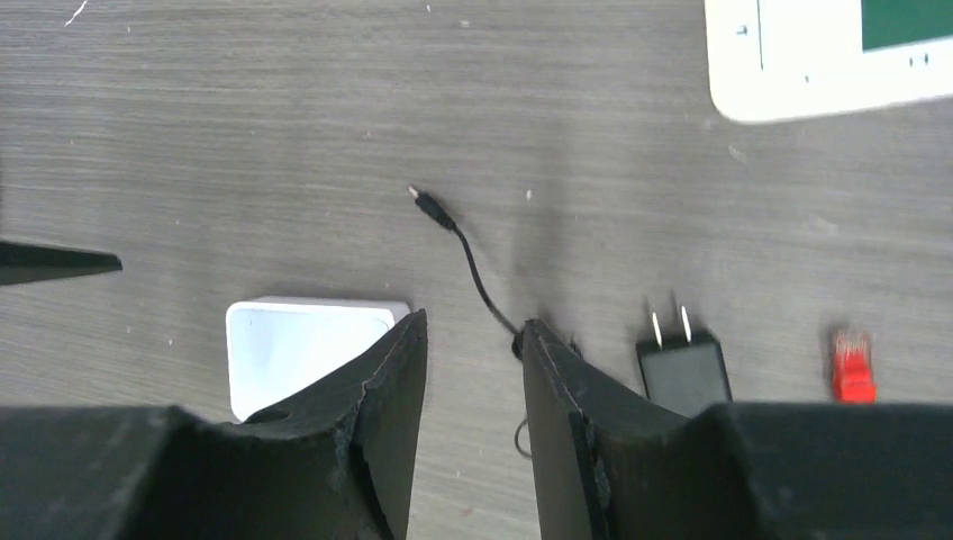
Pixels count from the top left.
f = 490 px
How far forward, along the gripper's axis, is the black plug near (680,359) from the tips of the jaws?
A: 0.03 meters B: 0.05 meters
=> A
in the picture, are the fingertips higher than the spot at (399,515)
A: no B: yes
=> B
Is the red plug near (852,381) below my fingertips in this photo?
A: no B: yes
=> B
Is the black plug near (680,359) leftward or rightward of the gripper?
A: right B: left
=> A
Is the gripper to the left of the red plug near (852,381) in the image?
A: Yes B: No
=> A
